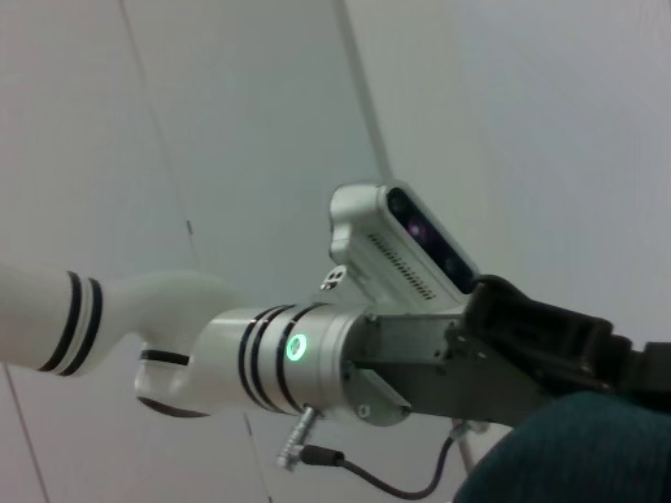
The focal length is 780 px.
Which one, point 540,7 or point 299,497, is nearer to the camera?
point 540,7

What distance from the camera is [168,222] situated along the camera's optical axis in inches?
50.35

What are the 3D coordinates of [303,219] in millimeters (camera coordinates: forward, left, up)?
(1311, 54, 53)

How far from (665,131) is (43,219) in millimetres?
944

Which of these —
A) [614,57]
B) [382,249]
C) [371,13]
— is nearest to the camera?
[382,249]

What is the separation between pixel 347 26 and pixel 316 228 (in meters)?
0.339

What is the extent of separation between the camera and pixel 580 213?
2.641ft

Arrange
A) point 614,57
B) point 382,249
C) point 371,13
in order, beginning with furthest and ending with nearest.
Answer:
point 371,13
point 614,57
point 382,249

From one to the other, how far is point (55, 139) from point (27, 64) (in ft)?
0.408

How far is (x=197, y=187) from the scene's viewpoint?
50.77 inches

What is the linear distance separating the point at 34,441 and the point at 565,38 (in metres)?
0.954

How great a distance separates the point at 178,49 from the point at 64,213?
1.055 ft

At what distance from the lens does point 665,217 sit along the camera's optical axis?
683 mm

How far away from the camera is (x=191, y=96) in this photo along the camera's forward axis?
1299 mm

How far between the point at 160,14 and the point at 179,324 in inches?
37.84

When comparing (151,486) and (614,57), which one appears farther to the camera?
(151,486)

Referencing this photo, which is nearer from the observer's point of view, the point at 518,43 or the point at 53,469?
the point at 518,43

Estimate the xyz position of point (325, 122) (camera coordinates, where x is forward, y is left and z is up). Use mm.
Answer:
(1328, 17, 217)

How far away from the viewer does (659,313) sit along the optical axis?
0.727 metres

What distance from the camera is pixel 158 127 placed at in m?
1.288

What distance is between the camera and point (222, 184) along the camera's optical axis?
4.253 ft

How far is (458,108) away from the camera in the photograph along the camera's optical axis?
3.300 feet

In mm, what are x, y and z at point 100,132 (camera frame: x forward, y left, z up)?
(1274, 374, 189)
